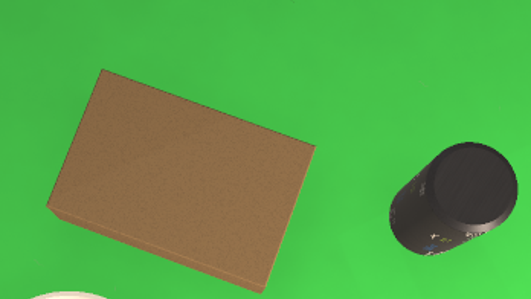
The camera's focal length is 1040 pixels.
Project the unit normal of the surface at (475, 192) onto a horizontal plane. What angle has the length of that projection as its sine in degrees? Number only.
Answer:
0
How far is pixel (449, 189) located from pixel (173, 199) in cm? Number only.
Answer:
17.5
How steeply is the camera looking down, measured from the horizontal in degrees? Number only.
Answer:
78
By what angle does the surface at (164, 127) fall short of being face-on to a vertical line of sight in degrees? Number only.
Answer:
0
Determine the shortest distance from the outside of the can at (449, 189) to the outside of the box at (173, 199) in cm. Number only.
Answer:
6.3
